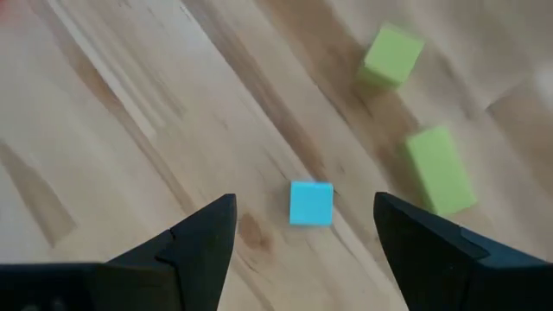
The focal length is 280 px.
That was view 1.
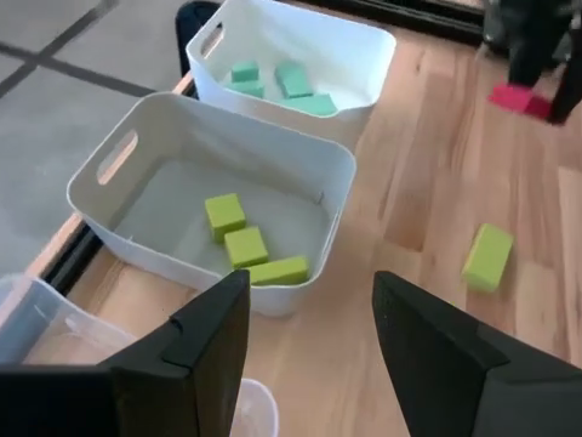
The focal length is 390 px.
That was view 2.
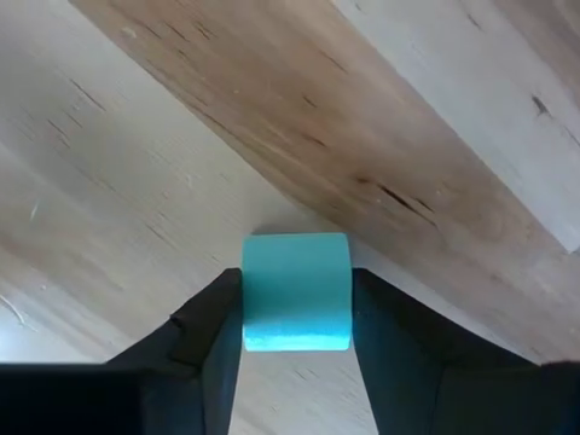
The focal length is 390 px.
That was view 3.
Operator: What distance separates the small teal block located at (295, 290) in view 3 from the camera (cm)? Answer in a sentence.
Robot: The estimated depth of the small teal block located at (295, 290) in view 3 from the camera is 10.6 cm.
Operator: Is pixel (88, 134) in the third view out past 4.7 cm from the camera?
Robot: Yep.
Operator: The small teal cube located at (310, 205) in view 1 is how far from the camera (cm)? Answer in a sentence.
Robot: Measured from the camera, the small teal cube located at (310, 205) in view 1 is 20.5 cm away.
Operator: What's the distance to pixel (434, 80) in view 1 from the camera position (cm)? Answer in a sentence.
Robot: The camera is separated from pixel (434, 80) in view 1 by 21.0 cm.
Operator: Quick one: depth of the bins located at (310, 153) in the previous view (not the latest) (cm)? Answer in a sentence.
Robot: The camera is separated from the bins located at (310, 153) in the previous view (not the latest) by 34.5 cm.
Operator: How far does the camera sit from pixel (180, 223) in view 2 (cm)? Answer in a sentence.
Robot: Pixel (180, 223) in view 2 is at a depth of 36.6 cm.
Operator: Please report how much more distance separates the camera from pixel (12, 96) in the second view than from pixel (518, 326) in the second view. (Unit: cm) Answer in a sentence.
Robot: Pixel (12, 96) in the second view is farther from the camera than pixel (518, 326) in the second view by 133.7 cm.
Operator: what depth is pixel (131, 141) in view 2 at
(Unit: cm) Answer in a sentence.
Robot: Pixel (131, 141) in view 2 lies at roughly 34.5 cm from the camera.
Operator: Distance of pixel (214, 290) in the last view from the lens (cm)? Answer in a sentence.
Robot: Along the camera's viewing axis, pixel (214, 290) in the last view is 8.8 cm out.
